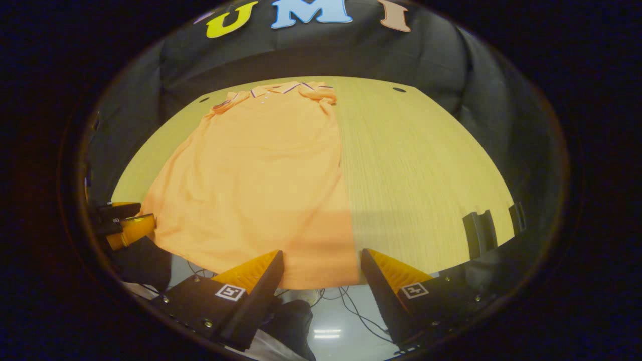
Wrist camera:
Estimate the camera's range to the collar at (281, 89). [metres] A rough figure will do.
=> Roughly 0.41 metres.
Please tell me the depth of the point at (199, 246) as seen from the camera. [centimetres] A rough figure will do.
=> 14 centimetres from the camera.
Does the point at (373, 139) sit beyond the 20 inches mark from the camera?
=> nope
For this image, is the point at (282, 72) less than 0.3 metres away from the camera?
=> nope
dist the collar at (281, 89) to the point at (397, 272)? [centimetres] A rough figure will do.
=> approx 56 centimetres
